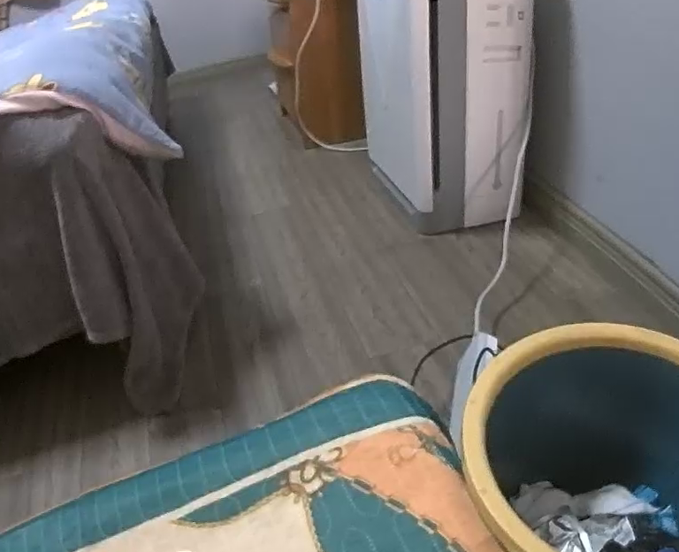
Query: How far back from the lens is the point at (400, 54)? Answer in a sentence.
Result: It's roughly 39.0 inches from the lens.
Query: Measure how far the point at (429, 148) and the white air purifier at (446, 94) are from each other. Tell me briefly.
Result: Straight line: 4.5 inches.
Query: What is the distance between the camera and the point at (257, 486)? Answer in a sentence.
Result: It's about 14.6 inches away.
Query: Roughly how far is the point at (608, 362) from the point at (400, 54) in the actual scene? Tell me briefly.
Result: ~30.1 inches
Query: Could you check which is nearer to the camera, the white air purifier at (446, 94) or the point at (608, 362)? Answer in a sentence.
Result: The point at (608, 362) is closer to the camera.
